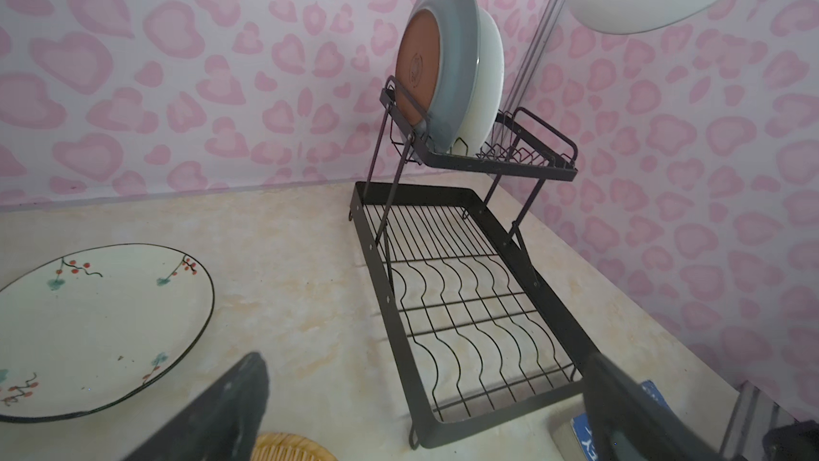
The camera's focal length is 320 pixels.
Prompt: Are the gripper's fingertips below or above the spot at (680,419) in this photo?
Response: above

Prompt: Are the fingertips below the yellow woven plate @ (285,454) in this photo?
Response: no

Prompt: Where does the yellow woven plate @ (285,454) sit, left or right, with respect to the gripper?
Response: left

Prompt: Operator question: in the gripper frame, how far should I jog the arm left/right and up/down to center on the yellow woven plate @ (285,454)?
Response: 12.6 centimeters left, 25.9 centimeters down

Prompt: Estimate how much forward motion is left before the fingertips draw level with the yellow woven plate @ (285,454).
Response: 10.6 centimeters

